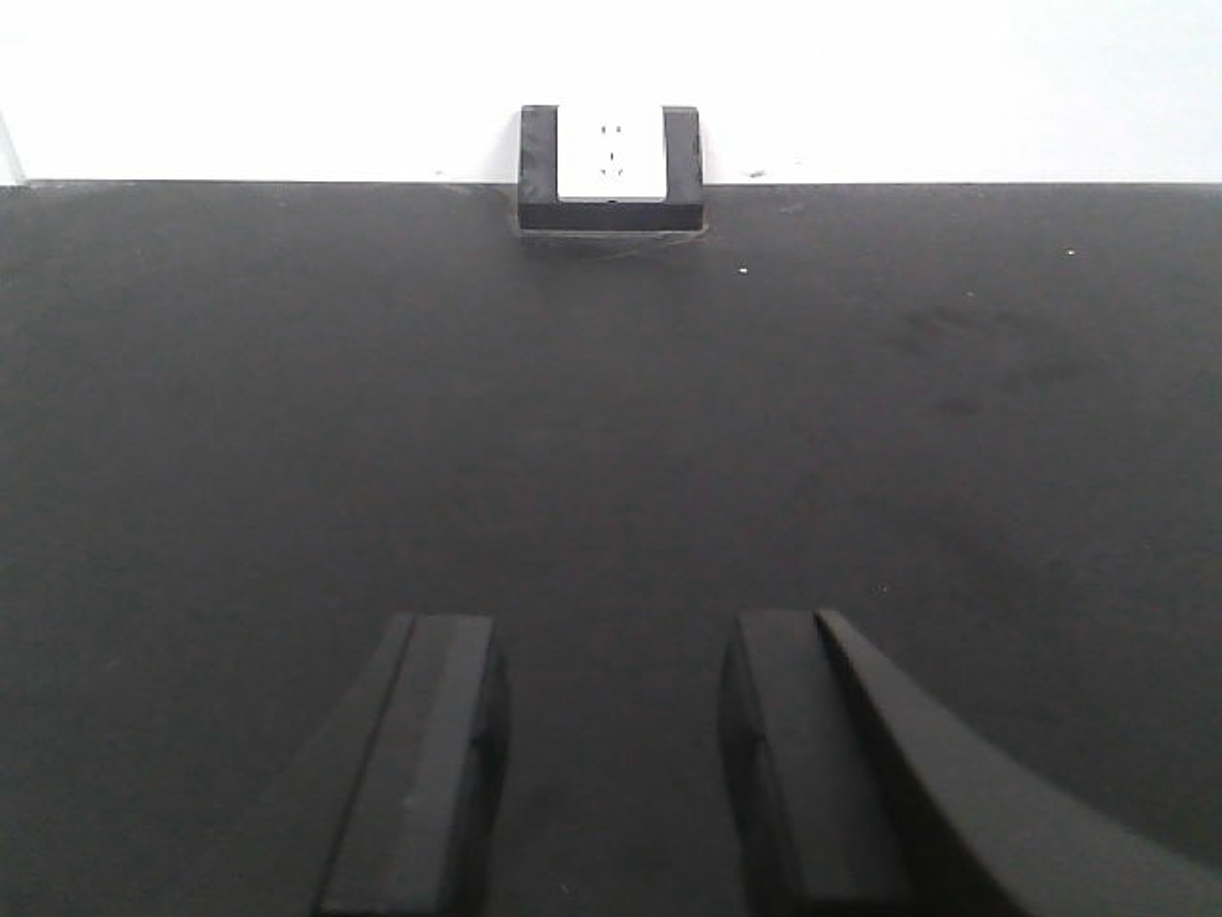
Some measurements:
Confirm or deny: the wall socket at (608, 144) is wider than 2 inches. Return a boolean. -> true
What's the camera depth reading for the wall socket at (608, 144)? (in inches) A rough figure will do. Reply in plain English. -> I'd estimate 29 inches.
